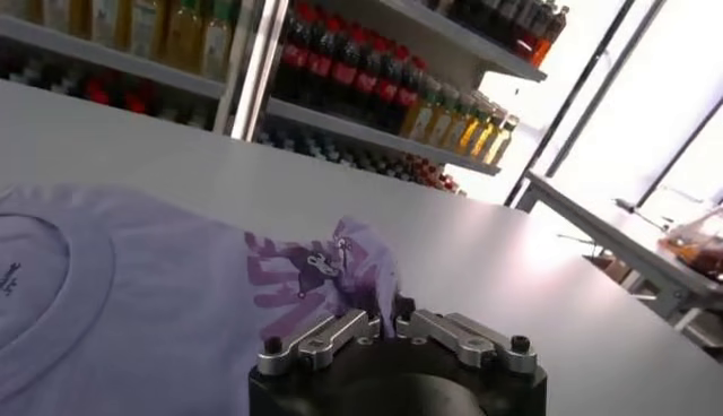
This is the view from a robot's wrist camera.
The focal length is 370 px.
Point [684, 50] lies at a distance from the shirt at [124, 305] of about 330.0 cm.
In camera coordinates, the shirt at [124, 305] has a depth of 20.7 cm.
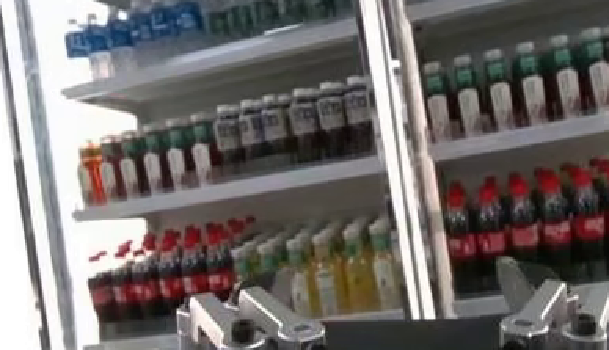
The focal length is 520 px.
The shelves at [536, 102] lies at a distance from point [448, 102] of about 20.0 cm.
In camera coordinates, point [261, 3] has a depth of 136.5 cm.
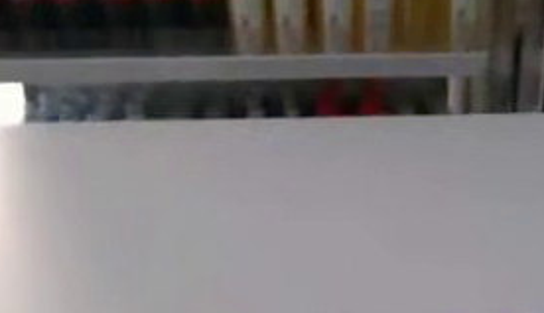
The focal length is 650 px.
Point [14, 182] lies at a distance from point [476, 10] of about 82.0 cm.
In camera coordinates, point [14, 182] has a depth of 49.8 cm.
